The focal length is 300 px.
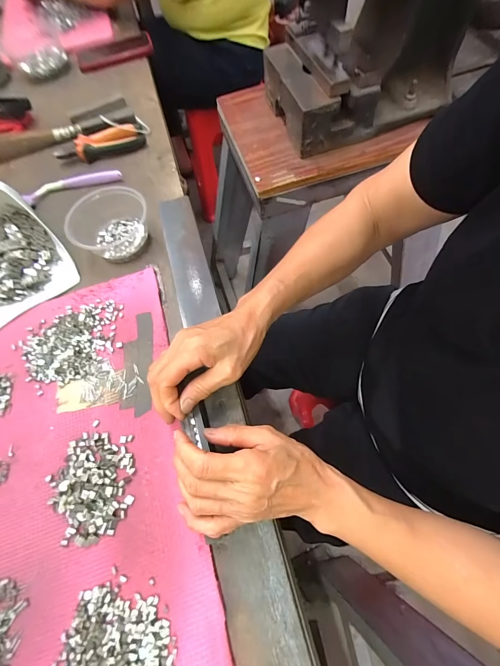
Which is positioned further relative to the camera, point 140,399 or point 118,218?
point 118,218

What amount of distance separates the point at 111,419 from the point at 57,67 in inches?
30.10

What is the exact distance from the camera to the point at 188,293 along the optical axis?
15.12 inches

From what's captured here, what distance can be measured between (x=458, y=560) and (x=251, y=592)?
0.562ft

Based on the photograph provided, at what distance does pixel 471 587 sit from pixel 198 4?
1225 mm

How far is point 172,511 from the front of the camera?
28.2 centimetres

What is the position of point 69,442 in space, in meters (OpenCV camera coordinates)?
(-0.188, 0.114, 0.312)

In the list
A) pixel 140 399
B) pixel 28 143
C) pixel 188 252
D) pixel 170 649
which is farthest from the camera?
pixel 28 143

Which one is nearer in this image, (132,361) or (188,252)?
(132,361)

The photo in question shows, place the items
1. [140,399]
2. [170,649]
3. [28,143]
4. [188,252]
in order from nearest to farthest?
[170,649], [140,399], [188,252], [28,143]

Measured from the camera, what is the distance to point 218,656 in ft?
0.784

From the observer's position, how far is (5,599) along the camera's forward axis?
26.1cm

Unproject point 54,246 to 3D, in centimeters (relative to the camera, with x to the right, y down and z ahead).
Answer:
(-28.1, -12.5, 42.9)

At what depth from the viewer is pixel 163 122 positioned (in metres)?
0.559

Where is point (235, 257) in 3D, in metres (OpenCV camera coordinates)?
(-0.053, -0.270, 1.072)

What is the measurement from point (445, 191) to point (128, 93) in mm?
639

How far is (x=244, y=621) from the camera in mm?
252

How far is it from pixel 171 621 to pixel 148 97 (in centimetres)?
79.0

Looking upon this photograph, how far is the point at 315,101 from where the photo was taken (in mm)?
457

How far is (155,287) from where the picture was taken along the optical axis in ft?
1.266

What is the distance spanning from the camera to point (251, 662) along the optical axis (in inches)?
9.48

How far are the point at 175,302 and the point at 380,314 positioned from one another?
0.318 metres

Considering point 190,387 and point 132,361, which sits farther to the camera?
point 132,361
